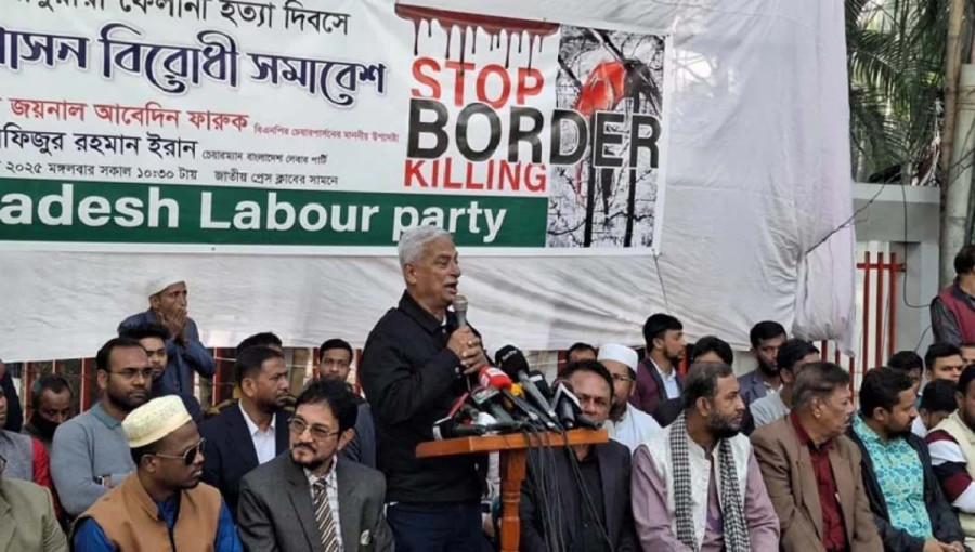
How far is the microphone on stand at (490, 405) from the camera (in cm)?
477.3
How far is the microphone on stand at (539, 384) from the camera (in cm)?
500.4
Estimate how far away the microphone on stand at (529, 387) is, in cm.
501.2
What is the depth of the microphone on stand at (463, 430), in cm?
481.6
